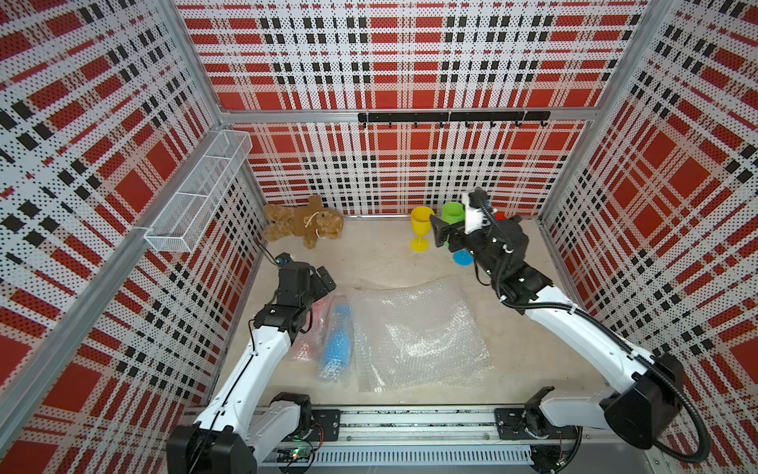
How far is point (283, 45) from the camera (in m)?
0.78
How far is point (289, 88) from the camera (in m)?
0.86
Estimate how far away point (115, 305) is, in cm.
58.5
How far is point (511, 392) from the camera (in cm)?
83.0
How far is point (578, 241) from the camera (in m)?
1.05
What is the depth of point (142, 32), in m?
0.66
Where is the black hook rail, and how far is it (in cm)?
(467, 117), 90.1 cm
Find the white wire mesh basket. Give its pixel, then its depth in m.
(174, 226), 0.697 m
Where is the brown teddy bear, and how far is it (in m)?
(311, 222), 1.115 m
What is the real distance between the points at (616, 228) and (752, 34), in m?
0.48
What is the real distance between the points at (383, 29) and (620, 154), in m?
0.77
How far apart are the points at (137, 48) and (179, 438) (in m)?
0.79
